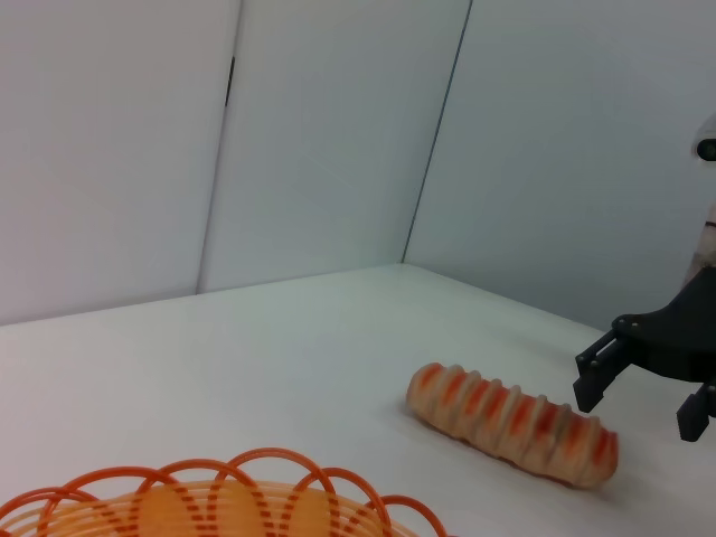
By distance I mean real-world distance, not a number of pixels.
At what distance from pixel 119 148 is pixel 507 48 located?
552mm

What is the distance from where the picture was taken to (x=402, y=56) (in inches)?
31.25

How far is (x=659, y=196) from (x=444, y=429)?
524 mm

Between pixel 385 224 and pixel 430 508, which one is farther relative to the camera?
pixel 385 224

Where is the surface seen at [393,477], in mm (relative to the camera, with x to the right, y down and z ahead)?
(25, 120, 398)

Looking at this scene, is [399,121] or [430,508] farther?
[399,121]

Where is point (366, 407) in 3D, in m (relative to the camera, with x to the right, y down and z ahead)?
(0.011, 0.096, 0.481)

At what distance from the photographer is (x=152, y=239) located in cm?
57.8

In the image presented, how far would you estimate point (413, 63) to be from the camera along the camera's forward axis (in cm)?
81.9

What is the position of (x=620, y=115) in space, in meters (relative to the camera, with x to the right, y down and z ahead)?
(0.328, -0.190, 0.837)

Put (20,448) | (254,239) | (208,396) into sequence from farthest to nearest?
(254,239)
(208,396)
(20,448)

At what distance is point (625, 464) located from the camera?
485 millimetres

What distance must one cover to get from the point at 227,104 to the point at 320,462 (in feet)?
1.110

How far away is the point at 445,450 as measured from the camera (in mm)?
445

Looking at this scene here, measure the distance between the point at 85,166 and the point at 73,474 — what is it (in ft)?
0.827

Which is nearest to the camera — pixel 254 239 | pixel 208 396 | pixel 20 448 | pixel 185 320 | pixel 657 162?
pixel 20 448

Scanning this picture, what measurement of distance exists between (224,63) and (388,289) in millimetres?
338

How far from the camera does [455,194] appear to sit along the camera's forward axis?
3.054 feet

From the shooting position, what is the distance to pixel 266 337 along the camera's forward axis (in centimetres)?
56.8

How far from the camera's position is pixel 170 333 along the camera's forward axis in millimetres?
531

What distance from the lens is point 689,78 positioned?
801 millimetres

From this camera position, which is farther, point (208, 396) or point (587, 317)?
point (587, 317)

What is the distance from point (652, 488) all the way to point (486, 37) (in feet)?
2.034
